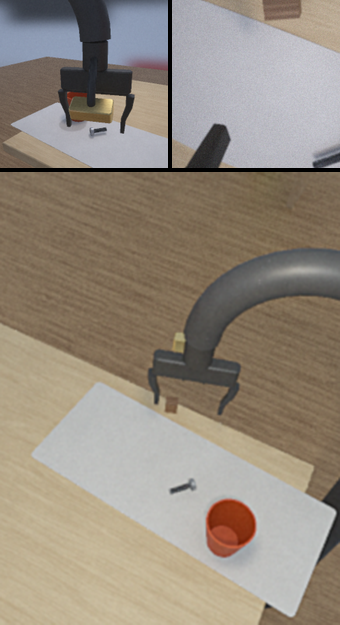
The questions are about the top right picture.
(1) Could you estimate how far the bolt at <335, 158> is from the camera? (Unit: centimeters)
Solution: 20.5 cm
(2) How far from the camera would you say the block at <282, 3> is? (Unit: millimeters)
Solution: 125 mm
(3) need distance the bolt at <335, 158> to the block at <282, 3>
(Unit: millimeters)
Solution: 179 mm
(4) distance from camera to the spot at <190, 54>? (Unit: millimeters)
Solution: 200 mm
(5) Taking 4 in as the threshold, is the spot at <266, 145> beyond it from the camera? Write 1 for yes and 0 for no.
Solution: 1
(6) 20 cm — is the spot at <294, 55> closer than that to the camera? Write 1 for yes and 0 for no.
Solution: 1
